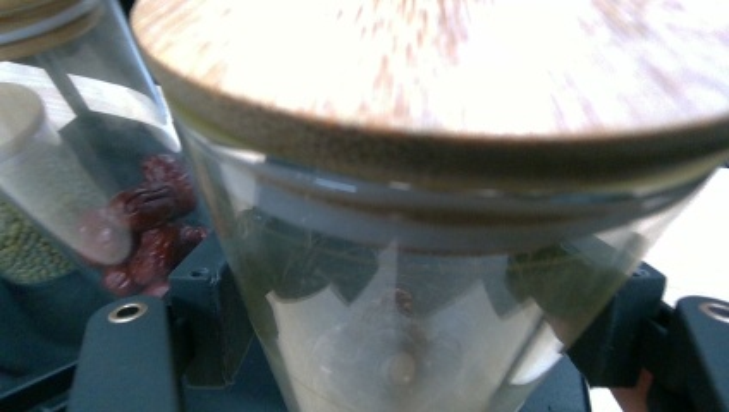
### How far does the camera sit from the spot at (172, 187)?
approx. 16.9 cm

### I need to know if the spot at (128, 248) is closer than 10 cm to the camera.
no

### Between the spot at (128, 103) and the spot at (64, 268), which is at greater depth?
the spot at (64, 268)

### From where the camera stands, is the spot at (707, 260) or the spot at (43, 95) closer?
the spot at (43, 95)

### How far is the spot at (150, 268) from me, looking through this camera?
approx. 17.1 cm

